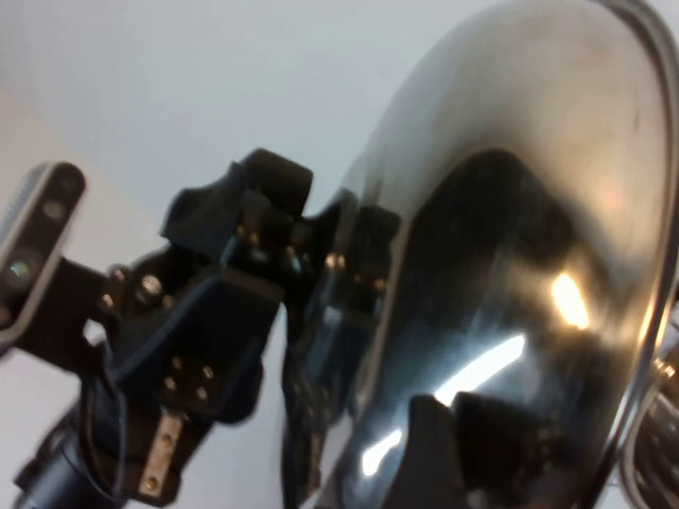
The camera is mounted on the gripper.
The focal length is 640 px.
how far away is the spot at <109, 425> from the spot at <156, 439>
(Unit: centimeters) approx. 3.9 centimetres
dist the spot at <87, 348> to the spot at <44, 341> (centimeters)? approx. 1.8 centimetres
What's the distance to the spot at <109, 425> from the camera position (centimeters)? approx. 26.8 centimetres
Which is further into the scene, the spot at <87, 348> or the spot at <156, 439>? the spot at <87, 348>
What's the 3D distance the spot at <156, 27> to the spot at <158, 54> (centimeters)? approx. 5.3 centimetres
